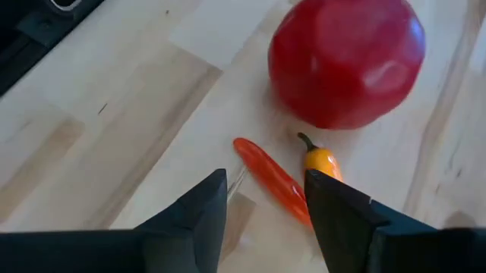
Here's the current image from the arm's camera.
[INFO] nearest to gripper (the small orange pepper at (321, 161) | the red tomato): The small orange pepper
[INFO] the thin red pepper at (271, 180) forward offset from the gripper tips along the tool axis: 10 mm
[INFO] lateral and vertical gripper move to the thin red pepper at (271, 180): Right 1 mm and down 7 mm
